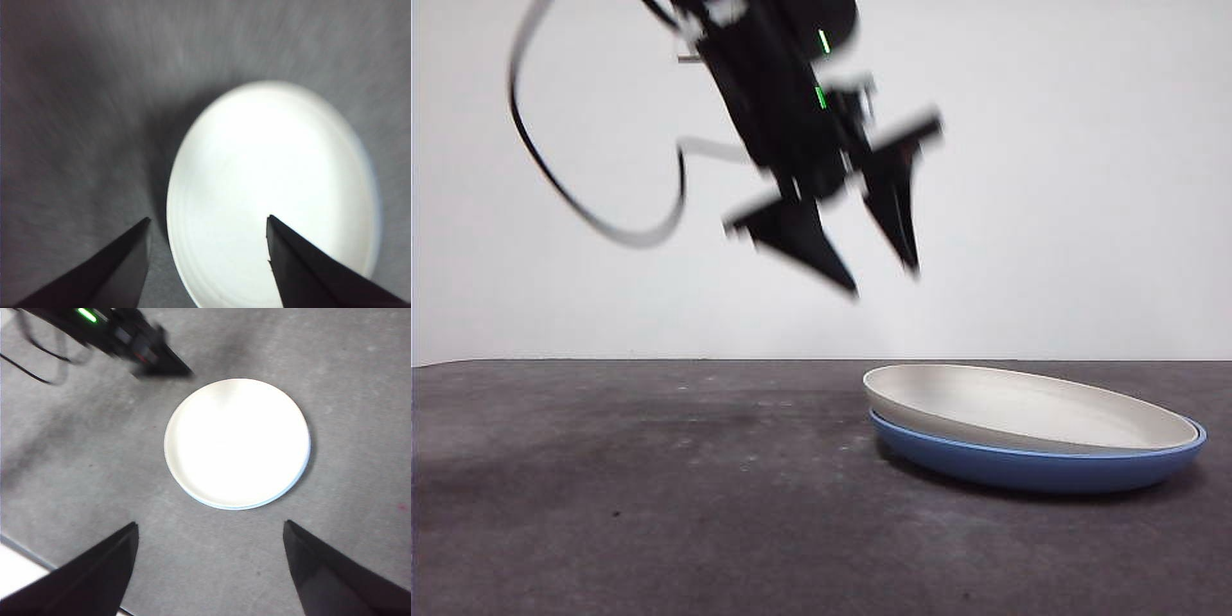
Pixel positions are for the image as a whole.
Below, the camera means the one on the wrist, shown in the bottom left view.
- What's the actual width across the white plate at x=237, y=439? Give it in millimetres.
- 206 millimetres
